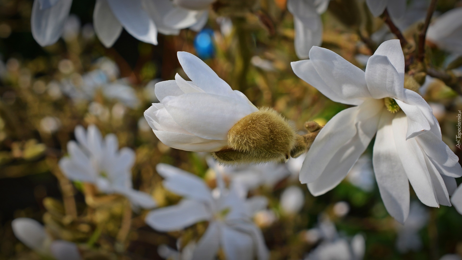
| the white magnolia flower @ [196, 108] or the white petal @ [390, 171] farther away | The white petal. |
| measured distance the thin branch @ [394, 29] to the white magnolia flower @ [196, 108] | 9.7 cm. |
| the thin branch @ [394, 29] z-depth | 16.8 cm. |
| more distant of the spot at pixel [298, 6] / the fuzzy bud sheath | The spot at pixel [298, 6]. |
